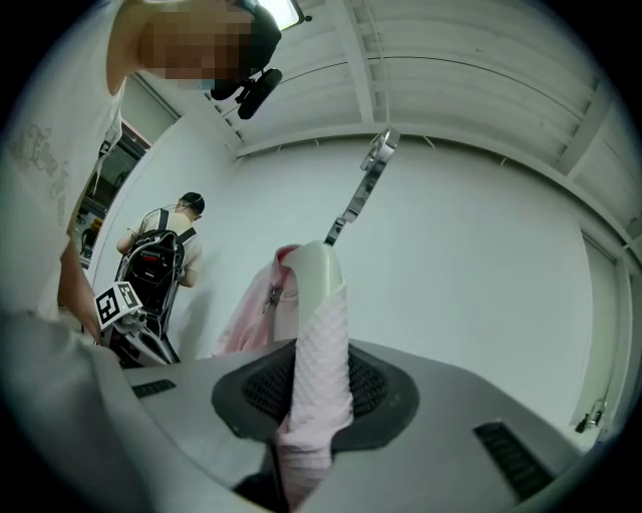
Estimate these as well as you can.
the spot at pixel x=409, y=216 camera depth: 37.9 inches.
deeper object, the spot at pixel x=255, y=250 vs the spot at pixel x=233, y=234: The spot at pixel x=233, y=234.
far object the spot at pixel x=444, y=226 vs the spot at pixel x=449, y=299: The spot at pixel x=444, y=226.
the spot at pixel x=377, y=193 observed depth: 44.0 inches.
